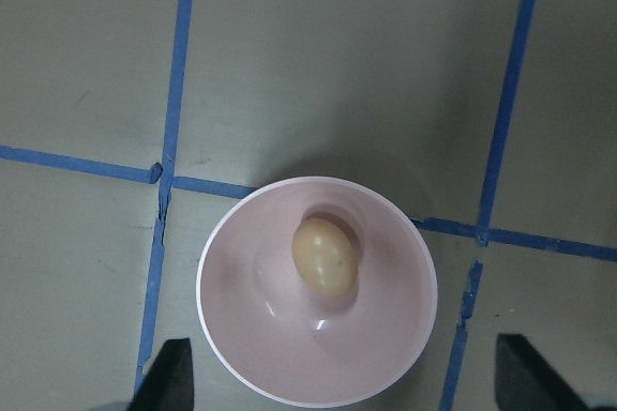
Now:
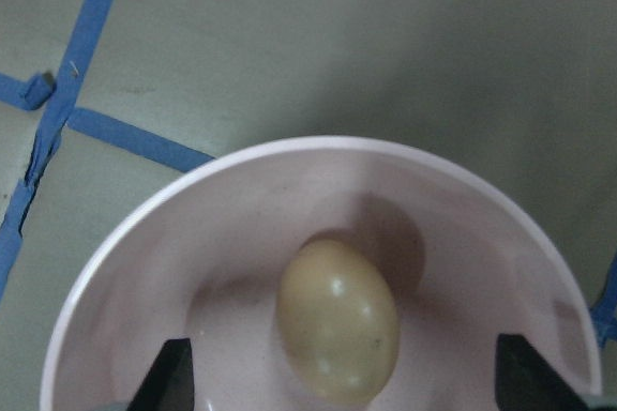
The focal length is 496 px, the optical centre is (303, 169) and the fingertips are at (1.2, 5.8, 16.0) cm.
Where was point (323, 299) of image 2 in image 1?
[313, 249]
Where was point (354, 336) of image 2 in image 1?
[331, 263]
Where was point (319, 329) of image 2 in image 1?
[314, 263]
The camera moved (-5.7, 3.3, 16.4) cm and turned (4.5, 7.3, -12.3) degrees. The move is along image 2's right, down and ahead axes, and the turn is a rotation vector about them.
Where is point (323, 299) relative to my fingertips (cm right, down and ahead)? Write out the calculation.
In image 1: (313, 249)
Lens distortion: small
Without the rotation = (313, 249) rotated by (-4.5, -7.3, 12.3) degrees = (228, 284)
Disparity in x = 228 - 323 = -95 px
Pixels from centre = 228 - 303 = -75 px
Depth = (focal length * move right - pixels from centre * move ahead) / disparity = (496 * (-5.7) - (-75) * 16.4) / (-95) = (-2827.2 - (-1230)) / (-95) = -1597.2 / (-95) = 16.8 cm
Right of the camera = (x - centre x) * depth / focal length = (323 - 303) * 16.8 / 496 = 0.7 cm
Down from the camera = (y - centre y) * depth / focal length = (299 - 169) * 16.8 / 496 = 4.4 cm
Offset = (right, down, depth) - fingertips = (0.7, 4.4, 16.8) - (1.2, 5.8, 16.0) = (-0.5, -1.4, 0.8) cm
Would closing now pinch that exact spot? maybe
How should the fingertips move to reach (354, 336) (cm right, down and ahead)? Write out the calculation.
In image 1: (331, 263)
Lens distortion: small
Without the rotation = (331, 263) rotated by (-4.5, -7.3, 12.3) degrees = (243, 301)
Disparity in x = 243 - 354 = -111 px
Pixels from centre = 243 - 303 = -60 px
Depth = (focal length * move right - pixels from centre * move ahead) / disparity = (496 * (-5.7) - (-60) * 16.4) / (-111) = (-2827.2 - (-984)) / (-111) = -1843.2 / (-111) = 16.6 cm
Right of the camera = (x - centre x) * depth / focal length = (354 - 303) * 16.6 / 496 = 1.7 cm
Down from the camera = (y - centre y) * depth / focal length = (336 - 169) * 16.6 / 496 = 5.6 cm
Offset = (right, down, depth) - fingertips = (1.7, 5.6, 16.6) - (1.2, 5.8, 16.0) = (0.5, -0.2, 0.6) cm
Would closing now pinch that exact spot? maybe
